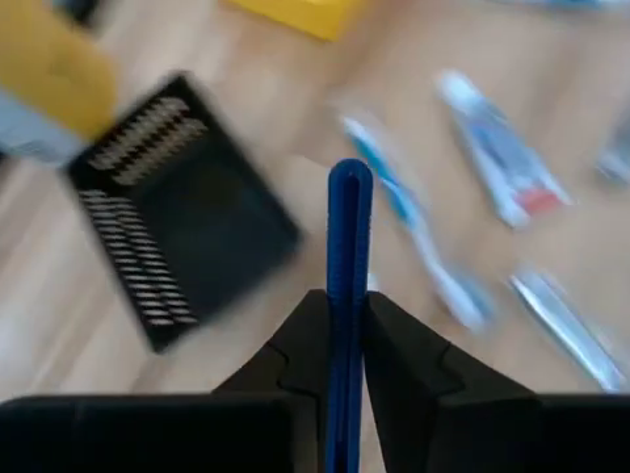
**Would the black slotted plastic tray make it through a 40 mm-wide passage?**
Nope

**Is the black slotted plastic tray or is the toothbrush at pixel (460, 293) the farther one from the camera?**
The black slotted plastic tray

